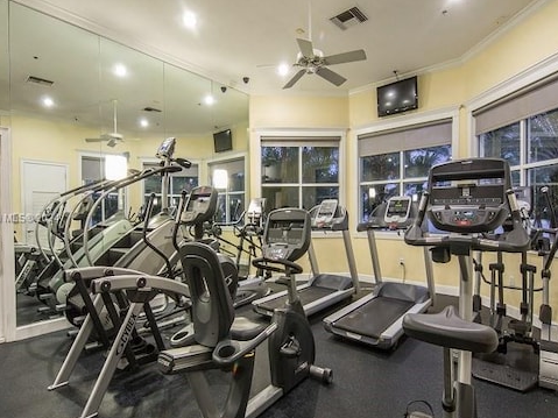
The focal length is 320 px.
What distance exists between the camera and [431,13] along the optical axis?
13.0 feet

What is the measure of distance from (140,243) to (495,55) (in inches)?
207

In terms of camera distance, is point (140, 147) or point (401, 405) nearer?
point (401, 405)

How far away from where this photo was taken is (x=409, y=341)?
11.2 feet

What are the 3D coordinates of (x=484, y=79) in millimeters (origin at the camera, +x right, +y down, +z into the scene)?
(2944, -1850, 4636)

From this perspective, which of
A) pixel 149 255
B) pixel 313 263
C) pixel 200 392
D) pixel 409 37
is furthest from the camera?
pixel 313 263

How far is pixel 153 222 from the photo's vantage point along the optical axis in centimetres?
386

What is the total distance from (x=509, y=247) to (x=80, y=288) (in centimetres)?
278

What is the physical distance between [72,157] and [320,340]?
13.1ft

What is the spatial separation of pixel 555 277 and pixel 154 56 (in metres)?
5.95

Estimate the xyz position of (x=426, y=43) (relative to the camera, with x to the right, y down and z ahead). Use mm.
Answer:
(2136, -2384, 4669)

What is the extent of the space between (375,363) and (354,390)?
0.55 meters

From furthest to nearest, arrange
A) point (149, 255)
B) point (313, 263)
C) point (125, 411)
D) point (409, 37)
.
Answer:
point (313, 263) → point (409, 37) → point (149, 255) → point (125, 411)

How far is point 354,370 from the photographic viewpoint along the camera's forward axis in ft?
9.07

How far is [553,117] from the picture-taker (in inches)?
146

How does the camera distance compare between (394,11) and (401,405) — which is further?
(394,11)

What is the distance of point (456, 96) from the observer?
5.13 meters

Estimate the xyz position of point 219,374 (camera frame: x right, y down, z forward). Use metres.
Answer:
(-0.52, 1.45, 2.70)

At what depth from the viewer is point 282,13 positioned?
12.8ft

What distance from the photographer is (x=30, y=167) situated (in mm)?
3799

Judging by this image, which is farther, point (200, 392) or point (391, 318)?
point (391, 318)

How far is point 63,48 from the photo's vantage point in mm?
4186

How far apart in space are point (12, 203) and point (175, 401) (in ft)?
9.78
